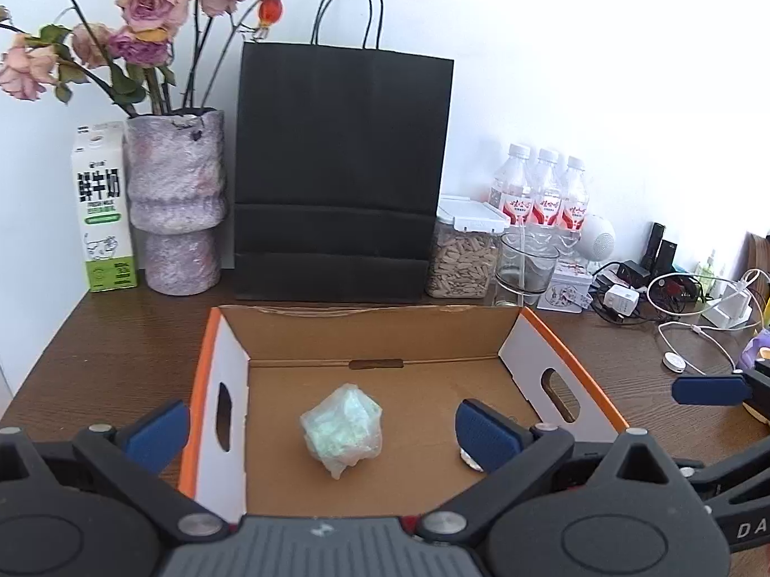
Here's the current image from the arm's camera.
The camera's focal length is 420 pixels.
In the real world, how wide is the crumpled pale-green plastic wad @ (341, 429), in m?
0.06 m
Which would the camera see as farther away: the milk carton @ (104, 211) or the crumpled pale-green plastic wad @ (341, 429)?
the milk carton
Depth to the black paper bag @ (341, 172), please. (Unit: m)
0.49 m
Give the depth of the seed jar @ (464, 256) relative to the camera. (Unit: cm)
56 cm
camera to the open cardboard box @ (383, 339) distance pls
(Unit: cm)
43 cm
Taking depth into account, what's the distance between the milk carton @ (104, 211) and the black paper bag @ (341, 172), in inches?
13 in
